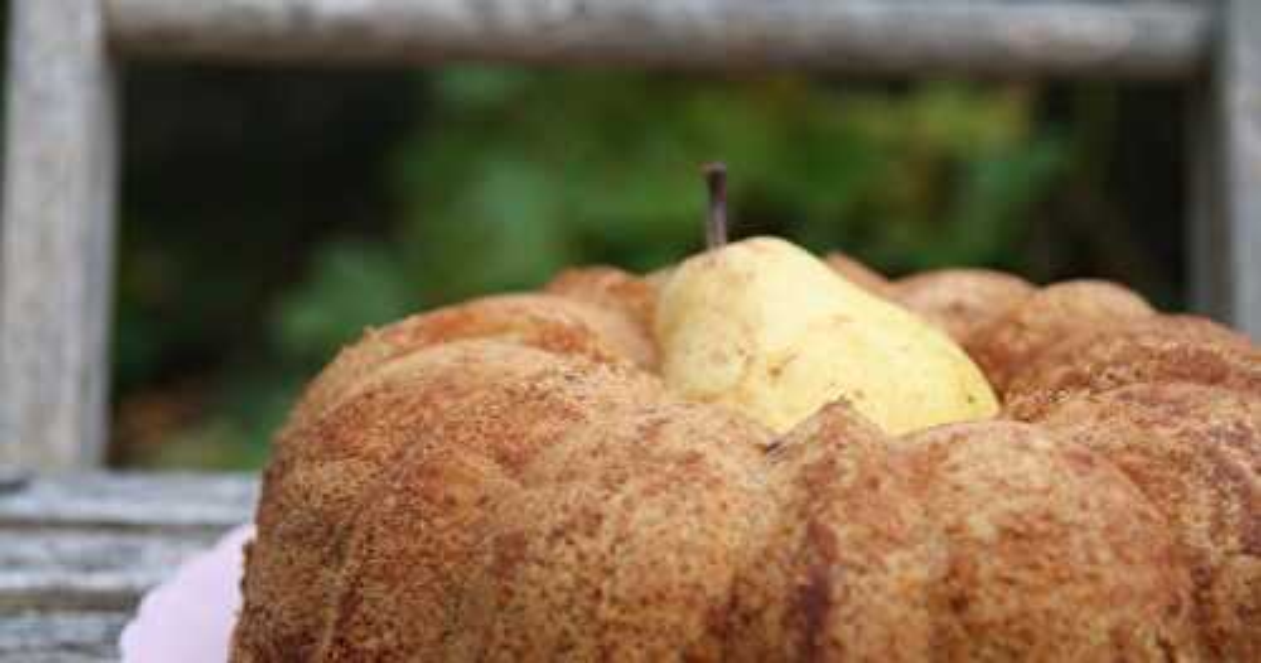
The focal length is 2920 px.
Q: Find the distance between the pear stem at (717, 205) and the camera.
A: about 63.5 cm
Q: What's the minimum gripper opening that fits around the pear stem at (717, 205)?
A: about 0.3 cm
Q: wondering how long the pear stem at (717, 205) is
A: about 1.9 cm
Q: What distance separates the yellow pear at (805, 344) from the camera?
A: about 58.1 cm
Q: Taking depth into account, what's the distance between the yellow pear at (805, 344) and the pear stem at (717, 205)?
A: about 6.4 cm
